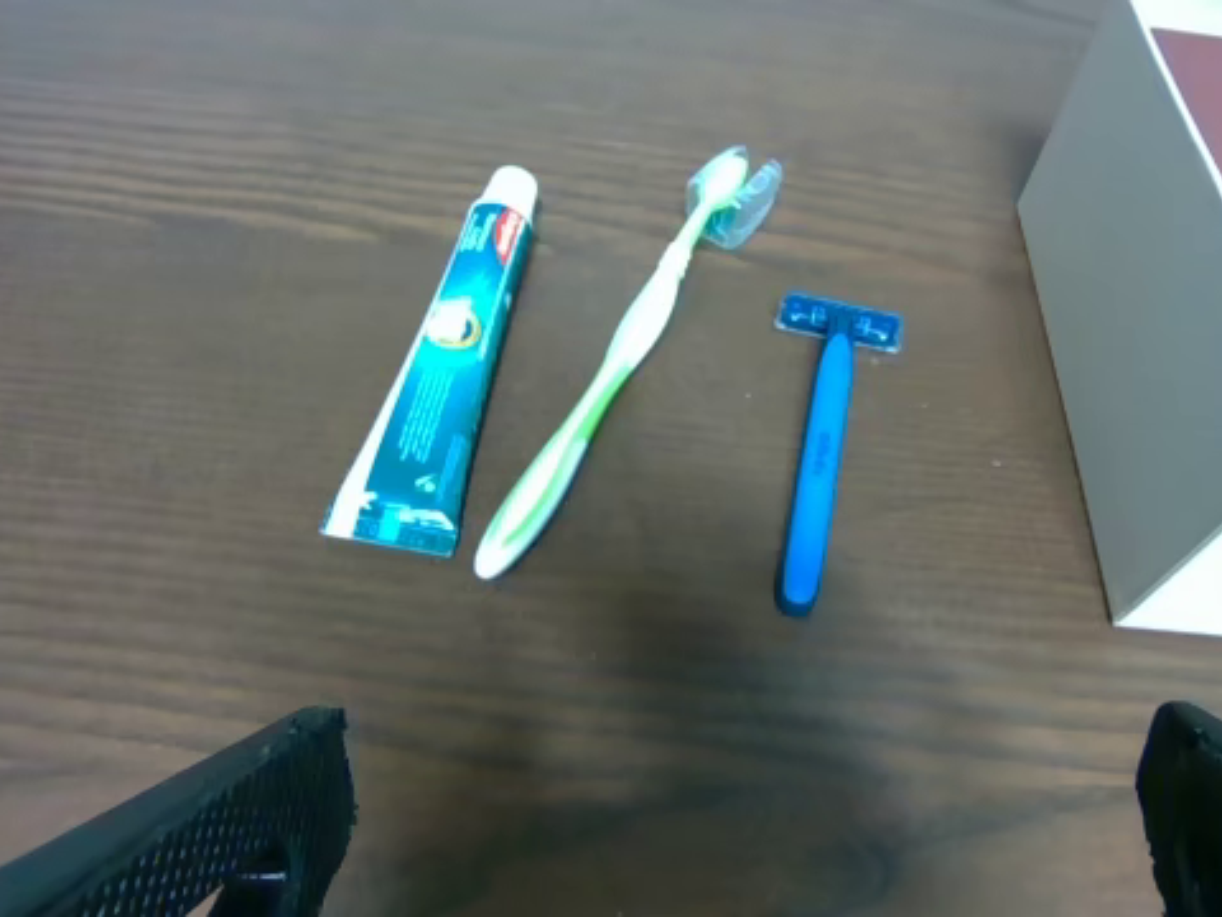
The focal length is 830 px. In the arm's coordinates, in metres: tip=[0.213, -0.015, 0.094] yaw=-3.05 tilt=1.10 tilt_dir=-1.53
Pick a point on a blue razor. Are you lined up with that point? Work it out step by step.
Blue razor: pixel (854, 327)
Going straight down, the gripper lands at: (667, 903)
Offset right in the image ≈ 0.053 m
Offset up in the image ≈ 0.174 m
Image right, in the arm's axes = (cos(yaw), sin(yaw)) = (cos(-3.05), sin(-3.05)) = (-0.996, -0.091)
Image up, in the arm's axes = (-sin(yaw), cos(yaw)) = (0.091, -0.996)
Move = offset right × image right + offset up × image up = 0.053 × (-0.996, -0.091) + 0.174 × (0.091, -0.996) = (-0.037, -0.178) m
Target = tip + move = (0.213, -0.015) + (-0.037, -0.178) = (0.176, -0.193) m
Length of the move = √((-0.037)² + (-0.178)²) = 0.182 m
Lined up (within 0.02 m)? 0.182 ≥ 0.02, so no
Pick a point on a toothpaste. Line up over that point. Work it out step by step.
Toothpaste: pixel (395, 510)
Going straight down, the gripper lands at: (667, 903)
Offset right in the image ≈ -0.077 m
Offset up in the image ≈ 0.089 m
Image right, in the arm's axes = (cos(yaw), sin(yaw)) = (cos(-3.05), sin(-3.05)) = (-0.996, -0.091)
Image up, in the arm's axes = (-sin(yaw), cos(yaw)) = (0.091, -0.996)
Move = offset right × image right + offset up × image up = -0.077 × (-0.996, -0.091) + 0.089 × (0.091, -0.996) = (0.085, -0.082) m
Target = tip + move = (0.213, -0.015) + (0.085, -0.082) = (0.298, -0.097) m
Length of the move = √(0.085² + (-0.082)²) = 0.118 m
Lined up already (within 0.02 m)? 0.118 ≥ 0.02, so no
